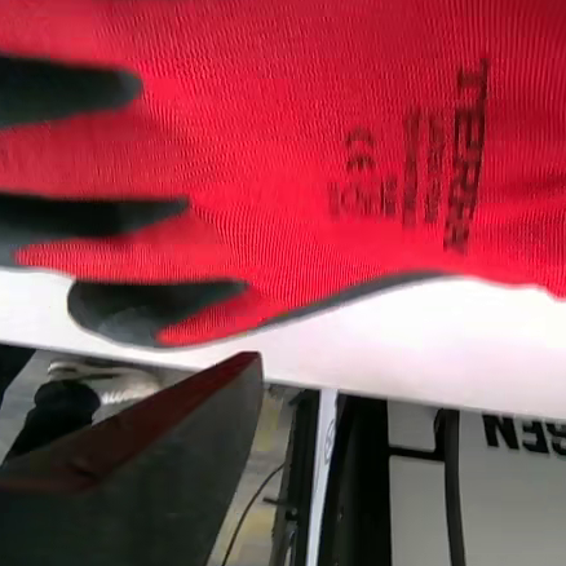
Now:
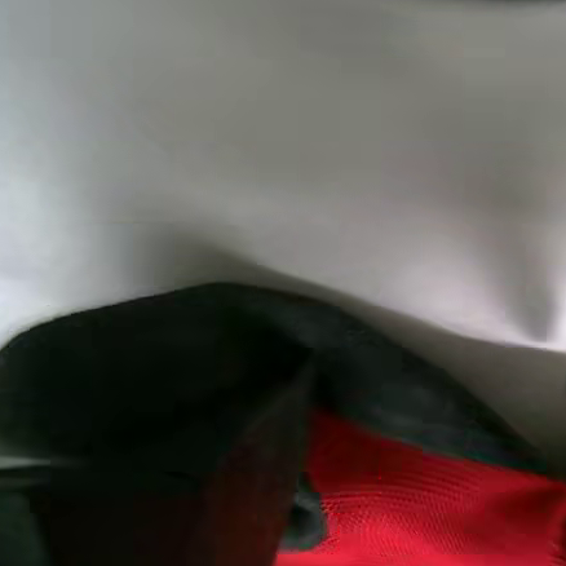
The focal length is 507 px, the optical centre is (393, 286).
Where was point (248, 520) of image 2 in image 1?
on the gripper
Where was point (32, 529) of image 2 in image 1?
on the gripper
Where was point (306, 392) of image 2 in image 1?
on the gripper
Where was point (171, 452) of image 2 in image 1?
on the gripper
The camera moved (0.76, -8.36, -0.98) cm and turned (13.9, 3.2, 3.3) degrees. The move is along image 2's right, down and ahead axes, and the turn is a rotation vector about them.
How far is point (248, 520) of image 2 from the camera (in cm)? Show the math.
Match in image 1: it moves with the camera, so can't triangulate
Depth by eye ~ 7.1 cm
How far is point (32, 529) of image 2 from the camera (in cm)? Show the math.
Match in image 1: it moves with the camera, so can't triangulate
Depth by eye ~ 3.5 cm
